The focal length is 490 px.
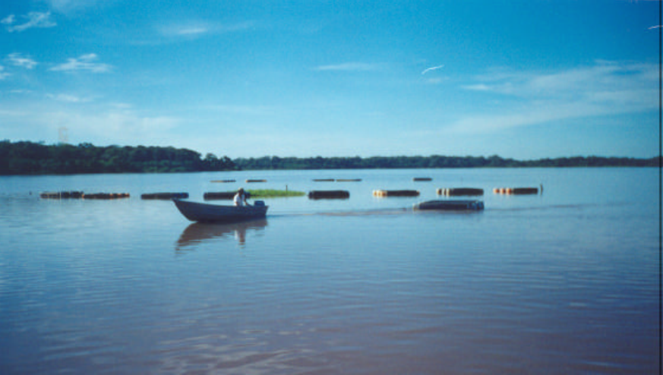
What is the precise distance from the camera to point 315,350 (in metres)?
9.34

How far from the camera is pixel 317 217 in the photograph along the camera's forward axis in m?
37.2

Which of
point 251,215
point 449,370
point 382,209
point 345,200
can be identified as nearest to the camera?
point 449,370

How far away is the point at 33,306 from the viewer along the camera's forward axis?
12570 mm

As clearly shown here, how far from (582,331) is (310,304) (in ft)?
20.3

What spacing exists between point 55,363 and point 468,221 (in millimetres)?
28511

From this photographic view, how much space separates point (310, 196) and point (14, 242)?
3953cm

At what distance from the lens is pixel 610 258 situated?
18891mm

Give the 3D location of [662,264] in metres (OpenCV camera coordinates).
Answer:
(11.77, 2.74, 17.53)

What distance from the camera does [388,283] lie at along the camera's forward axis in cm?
1460

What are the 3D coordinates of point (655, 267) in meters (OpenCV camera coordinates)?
(11.18, 2.76, 17.00)

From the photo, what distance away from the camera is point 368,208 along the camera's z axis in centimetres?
4662

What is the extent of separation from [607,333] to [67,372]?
1037 cm

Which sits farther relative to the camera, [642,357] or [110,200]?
[110,200]

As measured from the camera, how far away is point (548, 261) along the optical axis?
18.2m

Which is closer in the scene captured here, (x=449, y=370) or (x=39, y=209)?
(x=449, y=370)

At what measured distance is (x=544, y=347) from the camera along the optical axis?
9.41 metres

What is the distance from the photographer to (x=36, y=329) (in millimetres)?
10672

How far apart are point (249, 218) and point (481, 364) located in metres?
28.0

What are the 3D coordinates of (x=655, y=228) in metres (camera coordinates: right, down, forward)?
(19.34, 2.47, 29.42)

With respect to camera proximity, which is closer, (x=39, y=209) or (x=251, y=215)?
(x=251, y=215)

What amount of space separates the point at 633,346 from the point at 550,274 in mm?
6454

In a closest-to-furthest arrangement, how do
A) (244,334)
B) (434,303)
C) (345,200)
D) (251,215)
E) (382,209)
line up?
1. (244,334)
2. (434,303)
3. (251,215)
4. (382,209)
5. (345,200)
